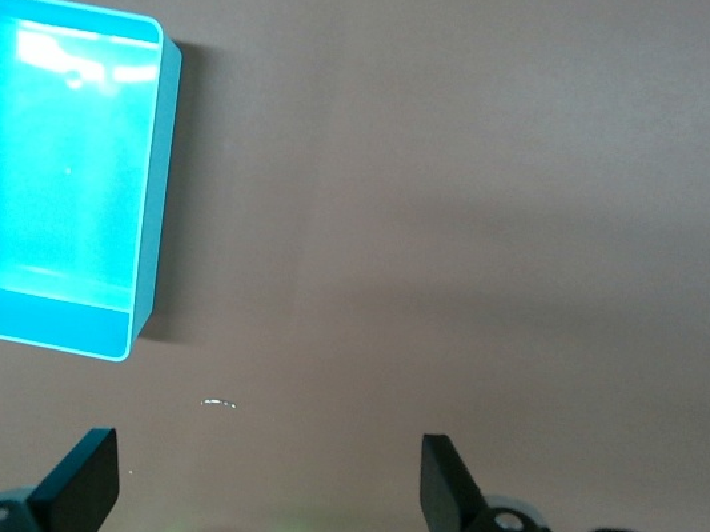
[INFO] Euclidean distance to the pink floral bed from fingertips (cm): Not in view.
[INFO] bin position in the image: (153,182)
